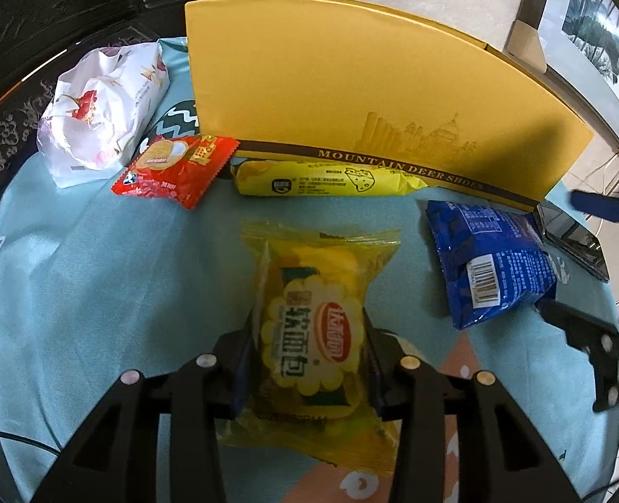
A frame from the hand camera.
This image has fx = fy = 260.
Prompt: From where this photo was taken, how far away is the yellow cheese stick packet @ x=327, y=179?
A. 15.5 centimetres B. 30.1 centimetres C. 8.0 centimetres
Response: A.

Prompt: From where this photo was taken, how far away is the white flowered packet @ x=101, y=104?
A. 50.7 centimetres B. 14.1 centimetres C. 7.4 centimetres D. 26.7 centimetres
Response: B.

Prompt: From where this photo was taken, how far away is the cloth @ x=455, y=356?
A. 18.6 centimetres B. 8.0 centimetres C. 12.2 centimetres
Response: C.

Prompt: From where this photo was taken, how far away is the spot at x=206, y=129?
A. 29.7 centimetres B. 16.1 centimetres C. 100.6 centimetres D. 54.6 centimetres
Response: B.

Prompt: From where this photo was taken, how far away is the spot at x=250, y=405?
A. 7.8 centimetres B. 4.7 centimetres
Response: A.

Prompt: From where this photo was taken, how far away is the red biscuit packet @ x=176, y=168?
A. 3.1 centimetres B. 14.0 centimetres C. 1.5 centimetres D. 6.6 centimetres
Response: B.

